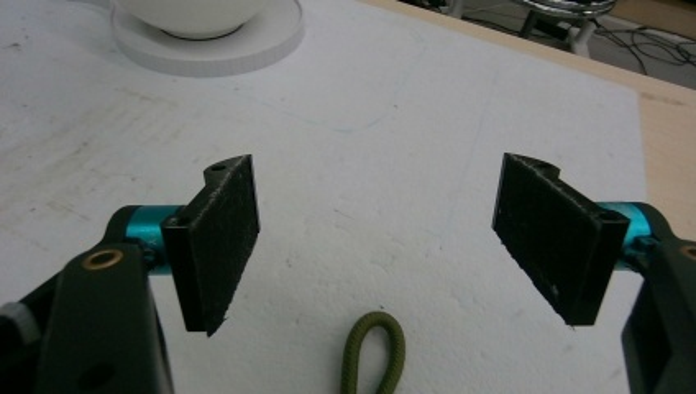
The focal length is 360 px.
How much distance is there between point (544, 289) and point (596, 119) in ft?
0.859

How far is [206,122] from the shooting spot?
25.1 centimetres

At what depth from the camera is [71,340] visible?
0.050m

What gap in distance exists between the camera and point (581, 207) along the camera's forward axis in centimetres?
8.0

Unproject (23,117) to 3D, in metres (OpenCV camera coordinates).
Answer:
(-0.219, -0.054, 0.240)

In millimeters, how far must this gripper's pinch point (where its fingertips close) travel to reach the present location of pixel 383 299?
83

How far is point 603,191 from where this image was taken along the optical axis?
238mm

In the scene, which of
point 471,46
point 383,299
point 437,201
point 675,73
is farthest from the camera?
point 675,73

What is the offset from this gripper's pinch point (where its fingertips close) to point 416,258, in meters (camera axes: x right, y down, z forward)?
(0.029, 0.028, 0.084)

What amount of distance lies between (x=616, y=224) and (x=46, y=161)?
28.3 centimetres

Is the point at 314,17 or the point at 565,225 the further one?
the point at 314,17

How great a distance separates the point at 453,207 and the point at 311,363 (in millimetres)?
123

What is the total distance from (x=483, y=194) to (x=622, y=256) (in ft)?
0.491

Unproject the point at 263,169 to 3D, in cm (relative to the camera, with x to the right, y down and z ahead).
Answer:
(-5.4, -1.7, 22.8)

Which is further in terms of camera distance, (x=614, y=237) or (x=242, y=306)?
(x=242, y=306)

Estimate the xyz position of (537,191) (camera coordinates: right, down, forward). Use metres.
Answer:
(0.050, -0.001, 0.093)

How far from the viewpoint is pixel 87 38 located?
30.4cm

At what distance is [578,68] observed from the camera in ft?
1.104

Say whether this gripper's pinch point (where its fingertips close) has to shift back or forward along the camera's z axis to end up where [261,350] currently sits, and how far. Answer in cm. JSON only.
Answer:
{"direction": "forward", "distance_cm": 4.9}

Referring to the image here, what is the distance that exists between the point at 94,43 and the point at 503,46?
14.58 inches

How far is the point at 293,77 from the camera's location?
29.1 cm

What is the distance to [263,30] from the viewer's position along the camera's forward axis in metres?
0.310

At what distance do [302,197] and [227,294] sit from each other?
0.131 meters

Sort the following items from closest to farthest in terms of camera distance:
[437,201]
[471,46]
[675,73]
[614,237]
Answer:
[614,237] → [437,201] → [471,46] → [675,73]

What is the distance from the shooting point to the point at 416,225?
0.689ft

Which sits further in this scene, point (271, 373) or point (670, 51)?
point (670, 51)

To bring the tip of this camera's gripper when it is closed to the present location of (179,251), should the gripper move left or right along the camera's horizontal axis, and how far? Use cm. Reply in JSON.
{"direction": "left", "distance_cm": 4.3}
